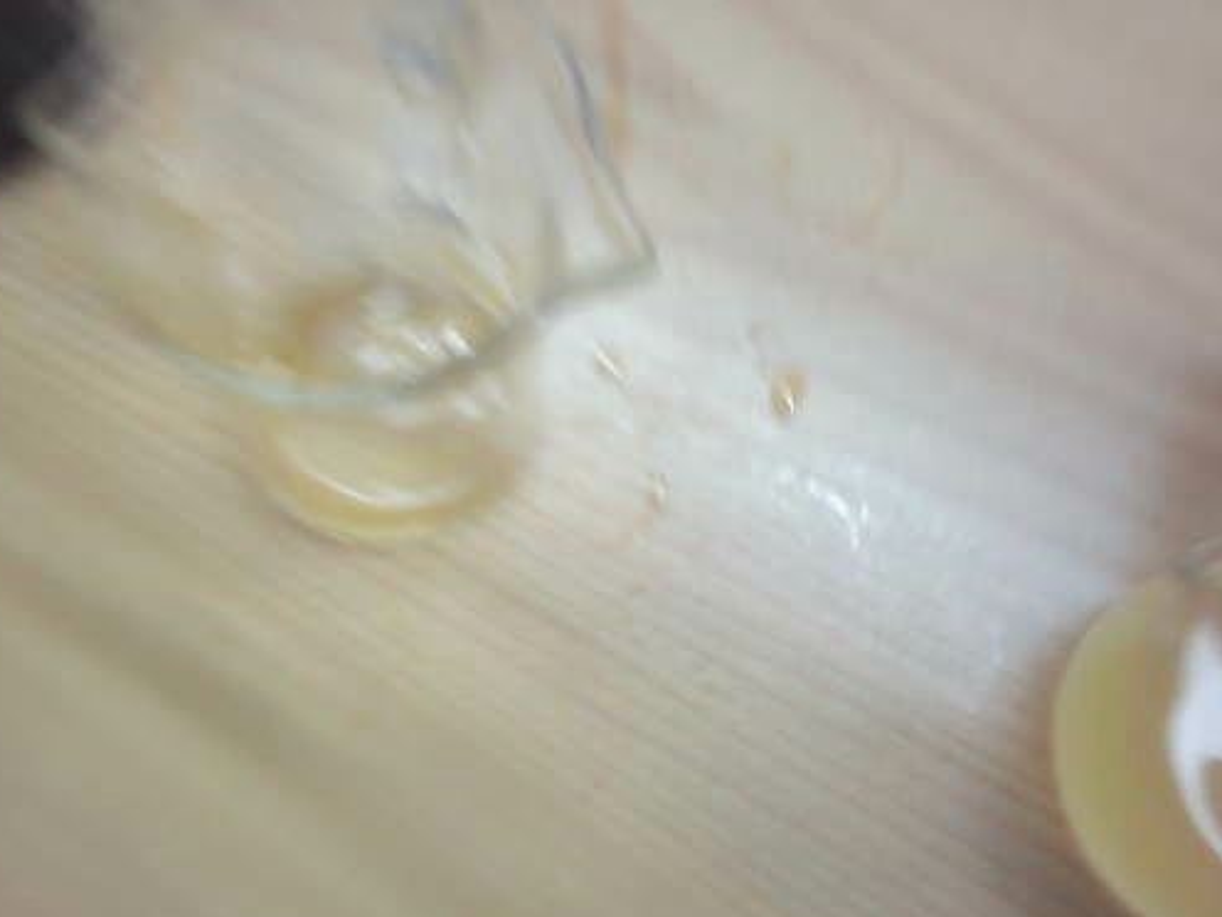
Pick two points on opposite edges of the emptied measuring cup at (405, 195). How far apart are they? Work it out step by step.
Real size ≈ 9.0 cm
Endpoints: (145, 326), (592, 103)
Size in the image = √((592 − 145)² + (326 − 103)²) = 500 px
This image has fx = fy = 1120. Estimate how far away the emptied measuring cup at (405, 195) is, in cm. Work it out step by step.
Depth = focal length × real size ÷ size in the image = 1120 × 9.0 ÷ 500 = 20.2 cm
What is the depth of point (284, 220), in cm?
20.0
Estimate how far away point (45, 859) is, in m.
0.175
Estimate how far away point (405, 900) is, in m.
0.171
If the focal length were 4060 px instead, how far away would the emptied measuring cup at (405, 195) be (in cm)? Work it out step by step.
Depth = focal length × real size ÷ size in the image = 4060 × 9.0 ÷ 500 = 73.1 cm
